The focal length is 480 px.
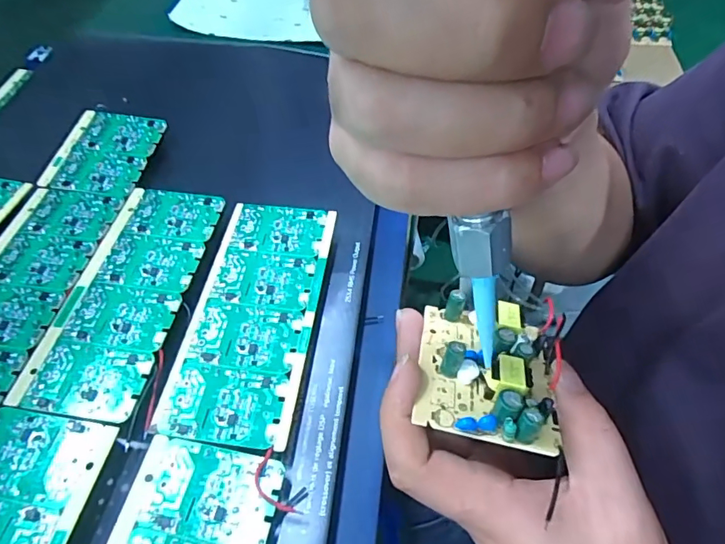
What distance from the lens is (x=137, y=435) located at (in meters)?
0.209

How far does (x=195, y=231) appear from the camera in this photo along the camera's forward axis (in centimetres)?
27.4

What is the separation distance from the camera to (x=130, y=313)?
24.1 centimetres

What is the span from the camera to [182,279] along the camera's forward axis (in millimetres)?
254

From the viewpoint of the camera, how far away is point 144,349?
230 millimetres

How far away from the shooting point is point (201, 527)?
0.187m

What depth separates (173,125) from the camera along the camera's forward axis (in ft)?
1.666

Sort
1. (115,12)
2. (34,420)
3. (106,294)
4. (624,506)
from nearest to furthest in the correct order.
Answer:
(624,506)
(34,420)
(106,294)
(115,12)

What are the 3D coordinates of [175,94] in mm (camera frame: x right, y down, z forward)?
(-189, -179, 487)

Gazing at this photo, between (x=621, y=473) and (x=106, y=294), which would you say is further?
(x=106, y=294)

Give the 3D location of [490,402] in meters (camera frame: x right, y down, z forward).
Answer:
(0.052, 0.053, 0.196)

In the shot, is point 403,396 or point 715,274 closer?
point 403,396

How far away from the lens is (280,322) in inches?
9.47

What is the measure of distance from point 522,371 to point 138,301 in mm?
187

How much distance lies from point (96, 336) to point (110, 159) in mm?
131

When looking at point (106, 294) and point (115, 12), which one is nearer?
point (106, 294)

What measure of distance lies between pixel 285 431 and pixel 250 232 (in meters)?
0.116

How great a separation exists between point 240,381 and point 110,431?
0.187 ft

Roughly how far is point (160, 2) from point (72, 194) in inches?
19.60

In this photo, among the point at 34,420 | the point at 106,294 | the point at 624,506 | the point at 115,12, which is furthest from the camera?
the point at 115,12

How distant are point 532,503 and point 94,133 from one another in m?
0.332

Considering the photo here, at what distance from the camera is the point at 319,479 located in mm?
212

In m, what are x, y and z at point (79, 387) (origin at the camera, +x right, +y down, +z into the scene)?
(-0.129, 0.053, 0.220)
